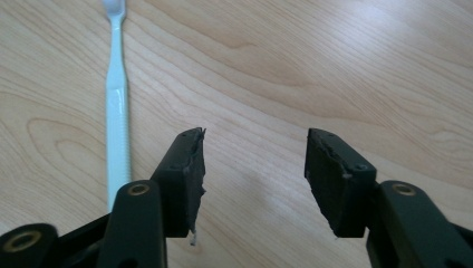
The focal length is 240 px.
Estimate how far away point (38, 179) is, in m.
0.131
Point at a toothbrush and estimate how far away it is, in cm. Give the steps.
Pixel: (118, 169)
Endpoints: (107, 106), (128, 105)
Size in the image = sqrt((128 - 107)^2 + (106 - 105)^2) = 21 px
Actual size: about 1.2 cm
Distance = focal length * actual size / size in the image = 240 * 1.2 / 21 = 13.7 cm
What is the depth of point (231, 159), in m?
0.148
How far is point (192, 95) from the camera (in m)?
0.157
